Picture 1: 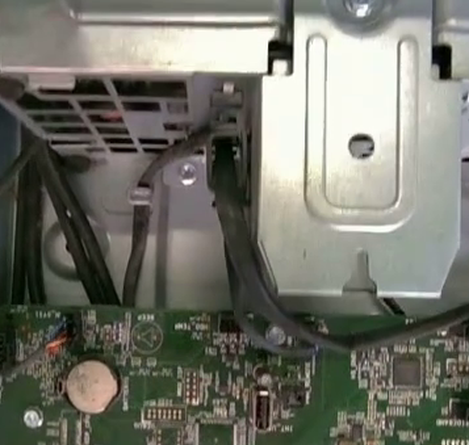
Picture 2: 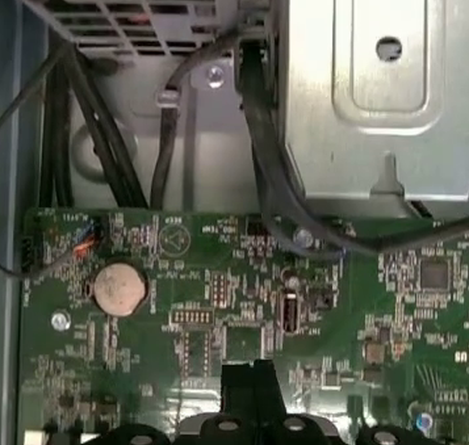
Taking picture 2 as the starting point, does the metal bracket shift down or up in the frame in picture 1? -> Down.
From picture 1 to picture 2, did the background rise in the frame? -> Yes.
